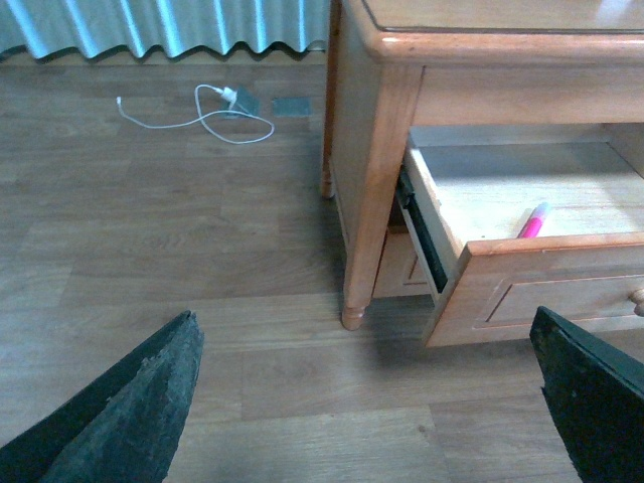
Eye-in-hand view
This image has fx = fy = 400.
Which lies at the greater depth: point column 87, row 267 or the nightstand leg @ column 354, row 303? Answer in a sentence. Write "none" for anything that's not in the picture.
Between point column 87, row 267 and the nightstand leg @ column 354, row 303, the greater distance from the camera belongs to point column 87, row 267.

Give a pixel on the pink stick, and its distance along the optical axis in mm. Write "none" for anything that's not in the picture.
column 532, row 220, 460 mm

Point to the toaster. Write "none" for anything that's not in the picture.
none

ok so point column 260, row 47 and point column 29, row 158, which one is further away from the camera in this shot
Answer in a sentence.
Out of point column 260, row 47 and point column 29, row 158, the one further from the camera is point column 260, row 47.

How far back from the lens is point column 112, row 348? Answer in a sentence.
The distance from the camera to point column 112, row 348 is 679 mm.

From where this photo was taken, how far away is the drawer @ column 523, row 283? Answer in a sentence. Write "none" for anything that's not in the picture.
As far as I can tell, the drawer @ column 523, row 283 is 321 mm from the camera.

